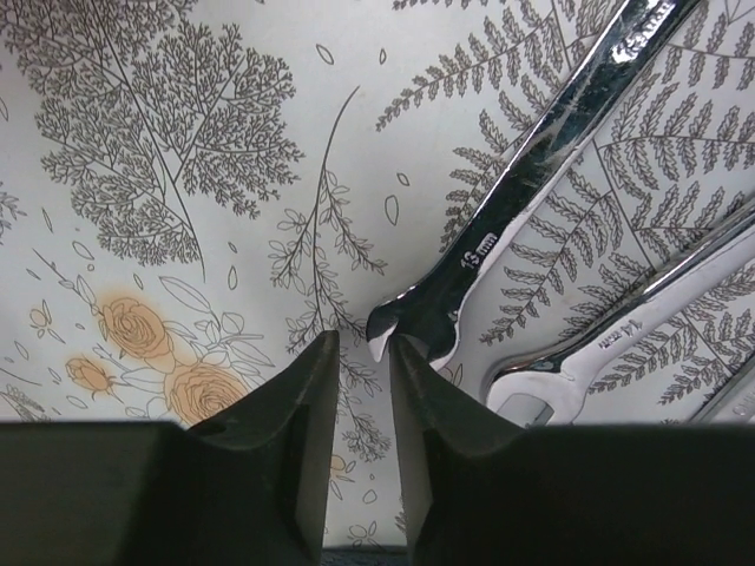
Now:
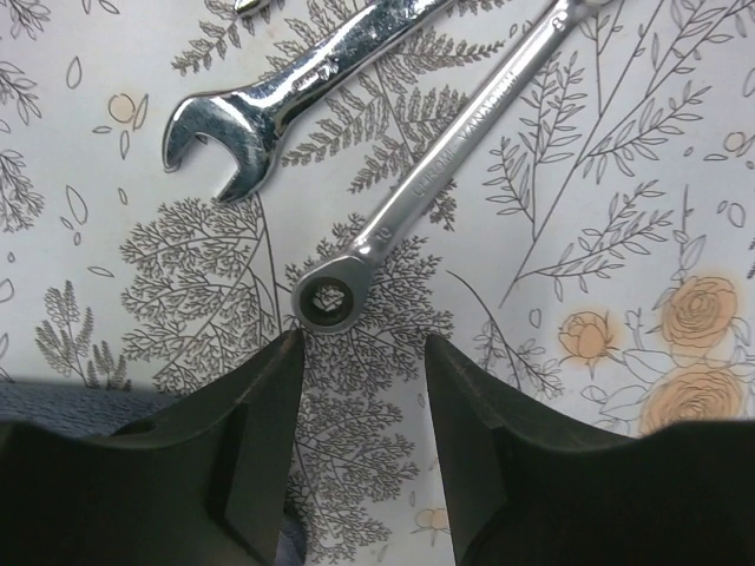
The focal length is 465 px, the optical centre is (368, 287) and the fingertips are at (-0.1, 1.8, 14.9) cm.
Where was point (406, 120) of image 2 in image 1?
[717, 340]
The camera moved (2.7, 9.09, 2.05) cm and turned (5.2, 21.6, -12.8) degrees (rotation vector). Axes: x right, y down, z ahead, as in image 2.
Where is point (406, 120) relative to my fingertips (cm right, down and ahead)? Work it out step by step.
Same point in image 1: (717, 340)
Lens distortion: small
Corrected for the turn = (717, 340) rotated by (-5.2, -21.6, 12.8) degrees = (480, 418)
Parallax in y = 418 - 120 = 298 px
Pixels from centre = 418 - 287 = 131 px
Depth = (focal length * move down - pixels from centre * move ahead) / parallax = (465 * 9.09 - 131 * 2.05) / 298 = (4226.85 - 268.55) / 298 = 3958.3 / 298 = 13.3 cm
Right of the camera = (x - centre x) * depth / focal length = (406 - 368) * 13.3 / 465 = 1.1 cm
Down from the camera = (y - centre y) * depth / focal length = (120 - 287) * 13.3 / 465 = -4.8 cm
From the fingertips = (right, down, depth) - fingertips = (1.1, -4.8, 13.3) - (-0.1, 1.8, 14.9) = (1.2, -6.6, -1.6) cm
If I closed now, would that point be between the fingertips? no
